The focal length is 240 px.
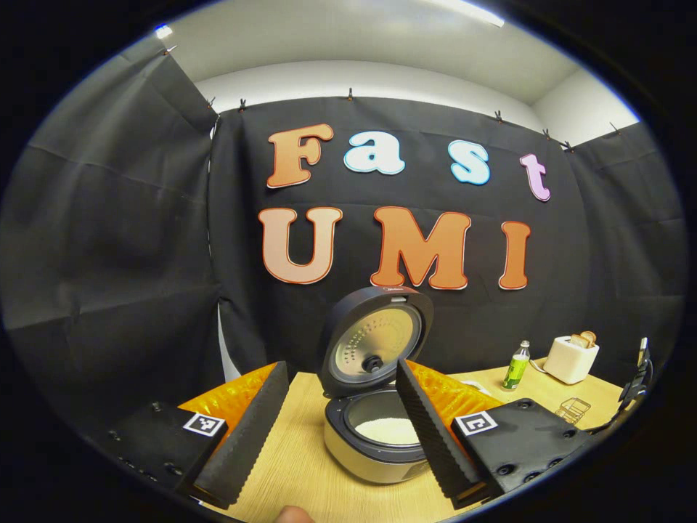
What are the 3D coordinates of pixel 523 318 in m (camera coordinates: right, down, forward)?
(0.754, 0.271, 0.762)

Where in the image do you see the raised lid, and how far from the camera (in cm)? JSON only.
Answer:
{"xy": [377, 341], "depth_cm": 39.2}

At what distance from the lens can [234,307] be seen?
87.8cm

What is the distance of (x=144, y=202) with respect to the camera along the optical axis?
1.559 ft

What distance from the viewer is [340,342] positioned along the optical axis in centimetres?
35.0

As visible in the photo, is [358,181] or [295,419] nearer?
[295,419]

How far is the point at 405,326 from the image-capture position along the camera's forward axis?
0.41 metres

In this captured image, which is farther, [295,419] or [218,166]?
[218,166]

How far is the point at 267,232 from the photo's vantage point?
0.83 m

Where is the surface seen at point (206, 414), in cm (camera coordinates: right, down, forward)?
(-6.3, 7.9, 6.8)

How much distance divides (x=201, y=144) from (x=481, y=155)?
119.7 centimetres

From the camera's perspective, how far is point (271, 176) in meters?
0.82

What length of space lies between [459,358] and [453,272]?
1.305 feet

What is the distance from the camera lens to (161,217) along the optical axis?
562 mm

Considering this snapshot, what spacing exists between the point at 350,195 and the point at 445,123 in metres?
0.60

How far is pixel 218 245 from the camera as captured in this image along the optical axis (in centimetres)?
84.1

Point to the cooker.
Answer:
(374, 444)

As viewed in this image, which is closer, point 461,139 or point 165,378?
point 165,378

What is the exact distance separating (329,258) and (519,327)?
871 mm
